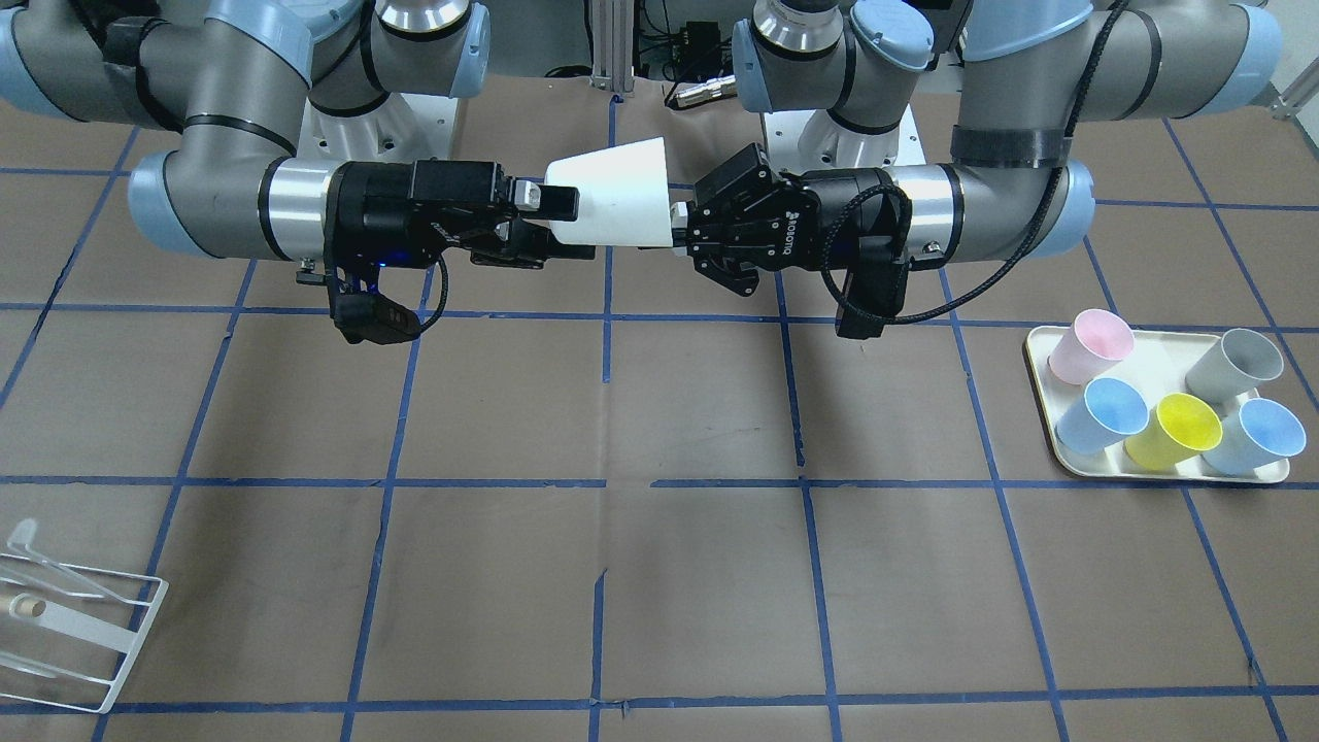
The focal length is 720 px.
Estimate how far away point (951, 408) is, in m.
0.923
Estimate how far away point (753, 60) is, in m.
0.915
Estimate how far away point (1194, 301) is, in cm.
103.4
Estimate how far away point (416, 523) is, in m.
0.820
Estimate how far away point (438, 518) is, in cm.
82.7
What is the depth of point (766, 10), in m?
0.892
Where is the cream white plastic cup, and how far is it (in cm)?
(624, 201), 48.1 cm
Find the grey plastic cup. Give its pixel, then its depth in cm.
(1231, 368), 89.2 cm
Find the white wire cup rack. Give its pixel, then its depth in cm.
(141, 616), 74.6 cm
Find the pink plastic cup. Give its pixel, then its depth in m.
(1096, 339), 0.934 m
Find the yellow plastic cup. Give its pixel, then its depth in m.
(1182, 425), 0.874 m
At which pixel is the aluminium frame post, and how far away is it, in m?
(611, 21), 1.092 m
